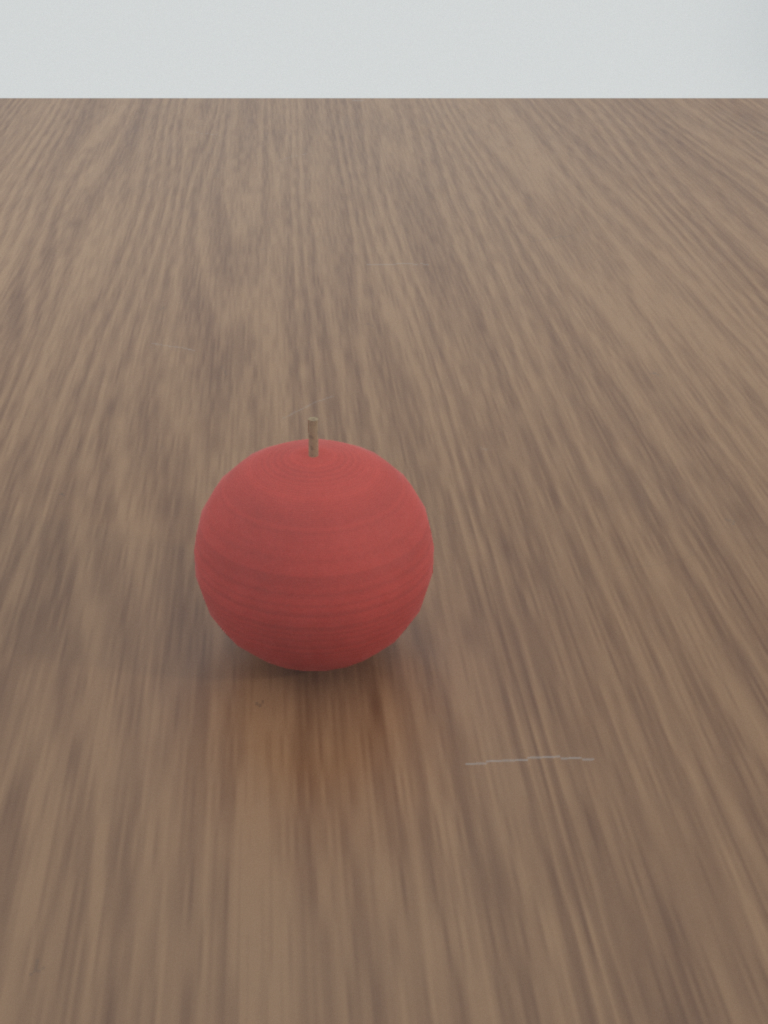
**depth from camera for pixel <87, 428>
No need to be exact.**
Looks like 0.48m.

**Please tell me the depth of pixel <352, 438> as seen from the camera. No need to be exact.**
Its depth is about 0.48m.

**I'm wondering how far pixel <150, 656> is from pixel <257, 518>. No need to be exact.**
My estimate is 0.06m.

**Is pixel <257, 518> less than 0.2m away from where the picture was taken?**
No

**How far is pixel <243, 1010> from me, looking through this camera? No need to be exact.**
Its depth is about 0.26m.

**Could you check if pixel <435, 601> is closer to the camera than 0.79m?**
Yes

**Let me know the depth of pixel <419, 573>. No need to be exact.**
Approximately 0.34m.

